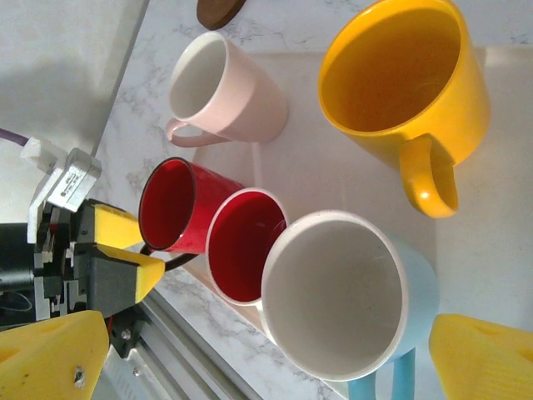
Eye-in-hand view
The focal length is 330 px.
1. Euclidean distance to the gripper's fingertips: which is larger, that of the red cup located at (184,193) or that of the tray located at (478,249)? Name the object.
red cup
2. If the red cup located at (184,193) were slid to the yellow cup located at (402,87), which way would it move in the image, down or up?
up
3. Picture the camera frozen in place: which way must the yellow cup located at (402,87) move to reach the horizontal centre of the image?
left
